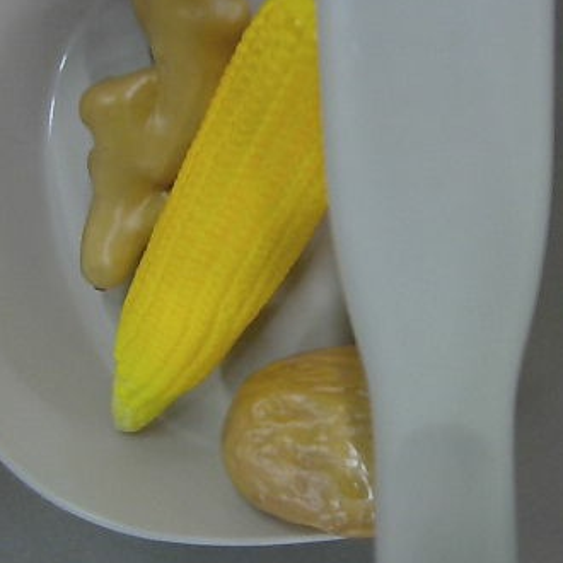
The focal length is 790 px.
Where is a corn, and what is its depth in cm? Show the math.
Location: (244, 207)
Edges: (172, 188), (304, 249)
Apparent size = √((304 − 172)² + (249 − 188)²) = 145 px
Actual size ≈ 4.8 cm
Distance = focal length × actual size ÷ apparent size = 790 × 4.8 ÷ 145 = 26.2 cm
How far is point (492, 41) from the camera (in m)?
0.108
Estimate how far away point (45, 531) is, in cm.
36.0
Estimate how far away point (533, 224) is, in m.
0.113
